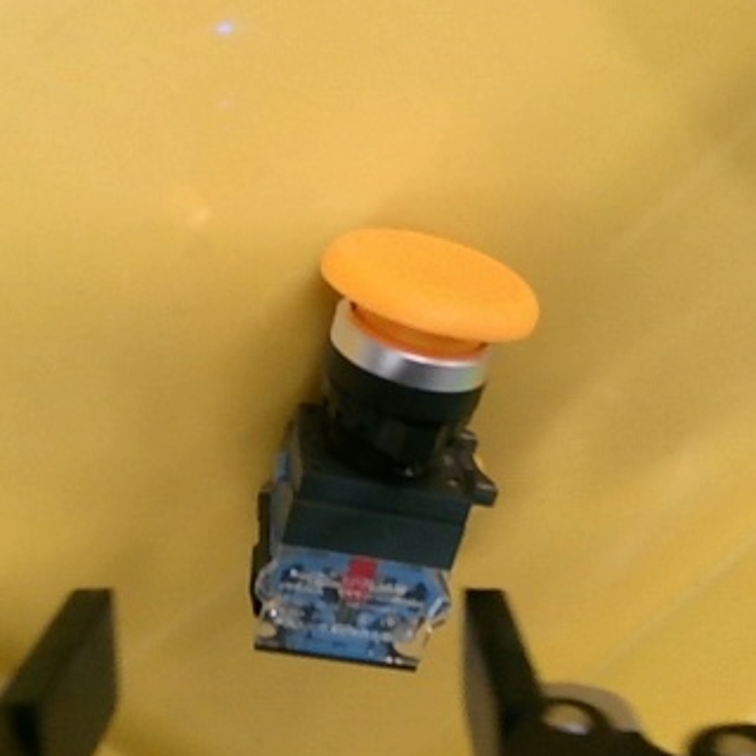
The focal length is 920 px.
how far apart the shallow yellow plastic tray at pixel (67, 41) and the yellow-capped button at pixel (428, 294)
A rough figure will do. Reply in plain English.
The actual distance between the shallow yellow plastic tray at pixel (67, 41) and the yellow-capped button at pixel (428, 294) is close to 77 mm.
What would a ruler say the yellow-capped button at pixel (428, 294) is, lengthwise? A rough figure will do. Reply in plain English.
The physical length of the yellow-capped button at pixel (428, 294) comes to roughly 37 mm.
